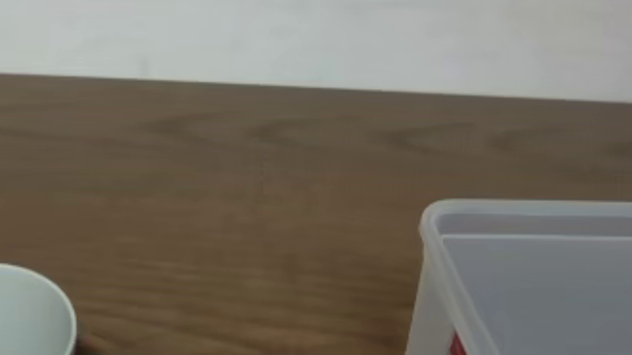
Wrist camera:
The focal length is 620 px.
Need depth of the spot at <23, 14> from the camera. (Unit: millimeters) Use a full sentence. Seen from the camera, the spot at <23, 14> lies at a depth of 521 mm.
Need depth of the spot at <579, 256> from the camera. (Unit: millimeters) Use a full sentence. Seen from the camera, the spot at <579, 256> lies at a depth of 302 mm.
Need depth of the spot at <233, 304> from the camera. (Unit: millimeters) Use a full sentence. Seen from the camera, the spot at <233, 304> lies at a depth of 348 mm.
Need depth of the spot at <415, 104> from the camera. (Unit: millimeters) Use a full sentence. Seen from the camera, the spot at <415, 104> lies at a depth of 611 mm.
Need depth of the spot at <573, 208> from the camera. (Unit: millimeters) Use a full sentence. Seen from the camera, the spot at <573, 208> lies at a depth of 300 mm.
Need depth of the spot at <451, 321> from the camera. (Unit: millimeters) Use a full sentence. Seen from the camera, the spot at <451, 321> lies at a depth of 230 mm.
